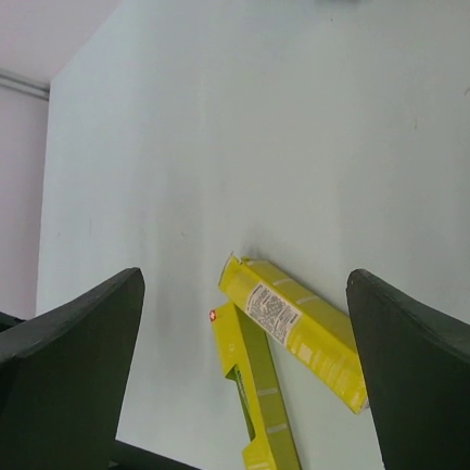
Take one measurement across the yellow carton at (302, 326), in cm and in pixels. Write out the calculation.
Real size ~ 4.8 cm
Edges: (284, 347), (325, 302)
Size in pixels = sqrt((325 - 284)**2 + (347 - 302)**2) = 61 px
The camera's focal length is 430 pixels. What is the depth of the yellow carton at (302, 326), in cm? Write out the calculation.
Distance from the camera = focal length * real size / size in pixels = 430 * 4.8 / 61 = 33.8 cm
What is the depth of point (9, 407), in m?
0.07
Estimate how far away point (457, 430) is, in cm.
7.0
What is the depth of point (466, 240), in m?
0.28
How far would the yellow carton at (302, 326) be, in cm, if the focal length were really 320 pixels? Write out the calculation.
Distance from the camera = focal length * real size / size in pixels = 320 * 4.8 / 61 = 25.2 cm
